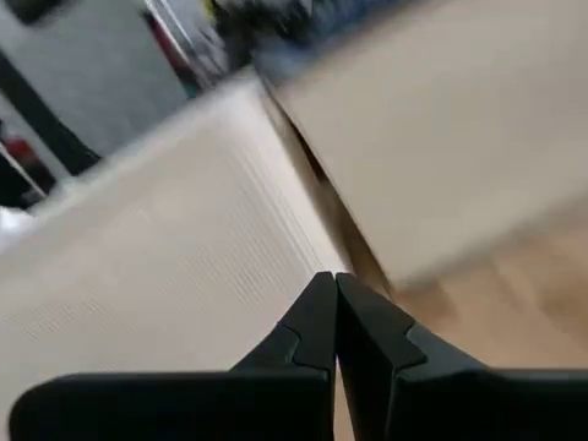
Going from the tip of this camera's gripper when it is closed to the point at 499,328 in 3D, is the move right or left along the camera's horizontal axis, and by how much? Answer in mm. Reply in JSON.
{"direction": "right", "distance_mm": 134}

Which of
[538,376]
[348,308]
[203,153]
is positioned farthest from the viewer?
[203,153]

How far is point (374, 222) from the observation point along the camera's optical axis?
320mm

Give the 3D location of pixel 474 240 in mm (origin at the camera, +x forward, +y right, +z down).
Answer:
(323, 148, 17)

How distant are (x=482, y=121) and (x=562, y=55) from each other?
0.216 feet

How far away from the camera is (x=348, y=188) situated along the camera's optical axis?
309 millimetres

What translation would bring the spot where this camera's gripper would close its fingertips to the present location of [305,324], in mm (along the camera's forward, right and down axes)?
(-36, -9, 0)

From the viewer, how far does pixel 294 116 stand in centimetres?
28.5

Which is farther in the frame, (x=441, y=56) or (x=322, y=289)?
(x=441, y=56)

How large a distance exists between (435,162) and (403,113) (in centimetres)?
4.5

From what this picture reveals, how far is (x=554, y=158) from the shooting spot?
29.7 centimetres

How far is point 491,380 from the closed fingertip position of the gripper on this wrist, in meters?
0.074

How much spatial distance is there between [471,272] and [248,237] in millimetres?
193

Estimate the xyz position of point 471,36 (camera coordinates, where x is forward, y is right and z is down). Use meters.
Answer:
(0.265, 0.119, -0.124)

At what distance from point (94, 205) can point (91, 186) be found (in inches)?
0.50

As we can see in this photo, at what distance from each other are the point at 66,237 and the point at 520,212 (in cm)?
34.0

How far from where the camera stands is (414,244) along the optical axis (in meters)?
0.326

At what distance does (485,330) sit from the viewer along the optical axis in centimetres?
28.4

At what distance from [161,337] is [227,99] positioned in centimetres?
19.3

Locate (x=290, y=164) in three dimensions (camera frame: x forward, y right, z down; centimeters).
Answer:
(25.9, -0.2, -3.6)

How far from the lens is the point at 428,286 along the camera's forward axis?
342 mm

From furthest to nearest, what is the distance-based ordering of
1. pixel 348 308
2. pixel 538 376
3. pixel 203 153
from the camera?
pixel 203 153 > pixel 348 308 > pixel 538 376

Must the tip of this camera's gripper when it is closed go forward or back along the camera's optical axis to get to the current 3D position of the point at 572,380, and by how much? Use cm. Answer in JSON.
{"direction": "back", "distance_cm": 7.5}

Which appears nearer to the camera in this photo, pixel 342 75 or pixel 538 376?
pixel 538 376

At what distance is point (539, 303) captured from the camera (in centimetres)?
28.0

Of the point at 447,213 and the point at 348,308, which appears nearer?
the point at 348,308

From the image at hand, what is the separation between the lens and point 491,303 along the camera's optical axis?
30.2cm
